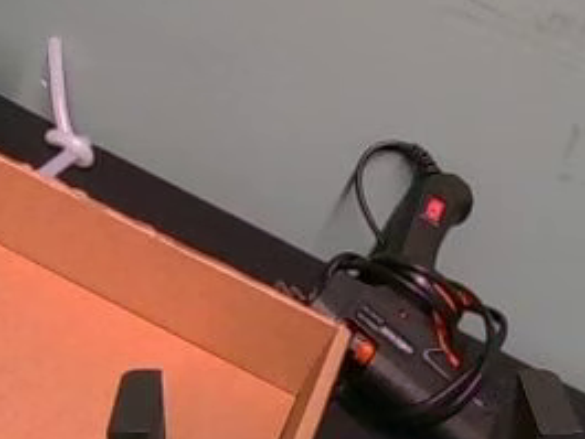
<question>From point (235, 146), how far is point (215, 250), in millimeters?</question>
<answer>57</answer>
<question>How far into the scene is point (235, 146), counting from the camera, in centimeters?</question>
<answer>43.6</answer>
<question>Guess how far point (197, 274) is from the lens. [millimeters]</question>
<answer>341</answer>
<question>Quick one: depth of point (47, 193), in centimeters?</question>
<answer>34.5</answer>
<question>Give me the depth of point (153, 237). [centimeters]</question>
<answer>34.0</answer>
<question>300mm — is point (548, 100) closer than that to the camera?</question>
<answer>No.</answer>
